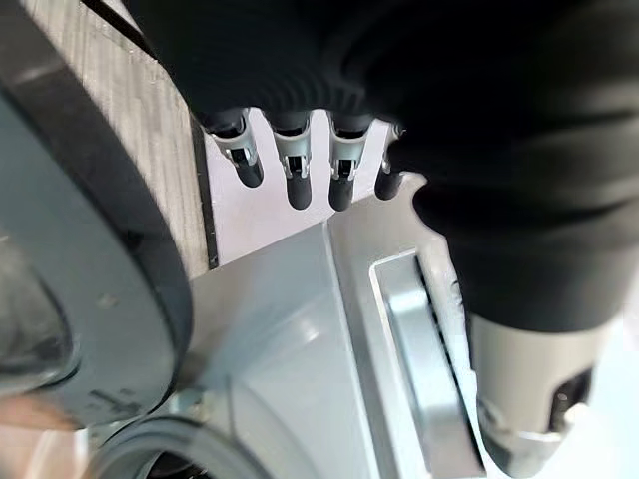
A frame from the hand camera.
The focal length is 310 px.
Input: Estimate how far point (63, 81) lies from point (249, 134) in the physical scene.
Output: They're about 7.2 cm apart.
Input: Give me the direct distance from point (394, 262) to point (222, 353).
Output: Roughly 18.4 cm.
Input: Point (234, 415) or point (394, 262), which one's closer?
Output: Point (394, 262), I think.
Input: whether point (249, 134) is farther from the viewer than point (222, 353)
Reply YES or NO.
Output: NO
